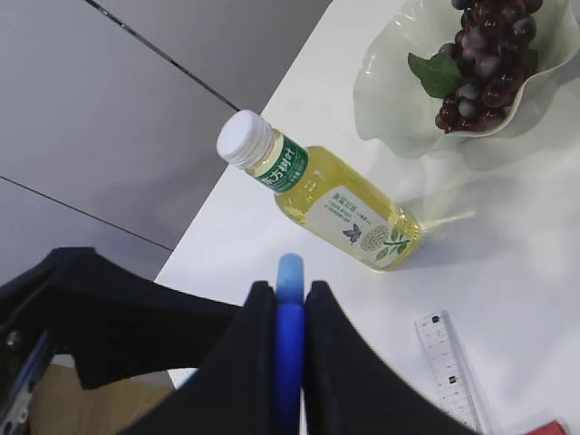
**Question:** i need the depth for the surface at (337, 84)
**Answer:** 62.0 centimetres.

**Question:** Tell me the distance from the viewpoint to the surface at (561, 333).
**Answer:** 30.4 centimetres.

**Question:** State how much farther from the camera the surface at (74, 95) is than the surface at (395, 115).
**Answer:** 47.9 centimetres.

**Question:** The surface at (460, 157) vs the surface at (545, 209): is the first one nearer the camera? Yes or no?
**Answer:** No.

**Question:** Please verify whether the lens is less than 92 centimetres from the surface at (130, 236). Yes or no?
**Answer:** No.

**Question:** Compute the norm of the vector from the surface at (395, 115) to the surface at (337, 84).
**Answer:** 16.1 centimetres.

